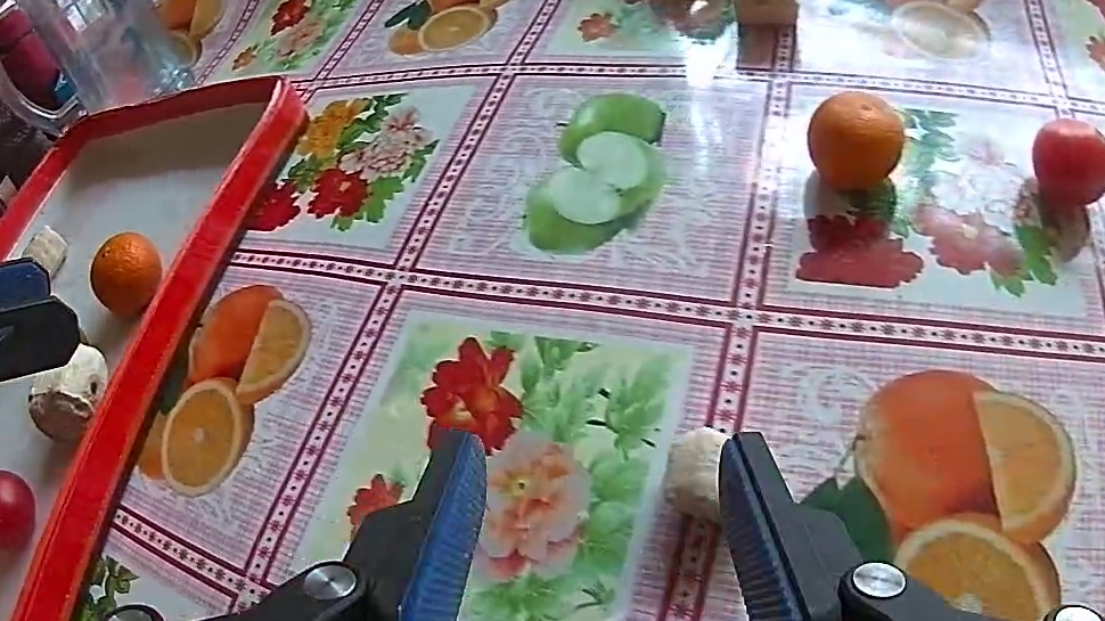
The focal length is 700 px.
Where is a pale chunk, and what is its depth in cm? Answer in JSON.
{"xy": [697, 474], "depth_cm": 15.8}
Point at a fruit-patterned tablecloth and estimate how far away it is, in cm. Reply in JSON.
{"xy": [921, 305], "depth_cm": 19.9}
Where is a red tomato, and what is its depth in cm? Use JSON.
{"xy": [1073, 162], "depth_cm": 19.7}
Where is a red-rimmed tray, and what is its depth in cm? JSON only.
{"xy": [181, 282], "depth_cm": 24.1}
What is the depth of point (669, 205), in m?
0.246
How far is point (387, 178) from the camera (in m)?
0.287
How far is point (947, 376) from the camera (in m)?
0.183
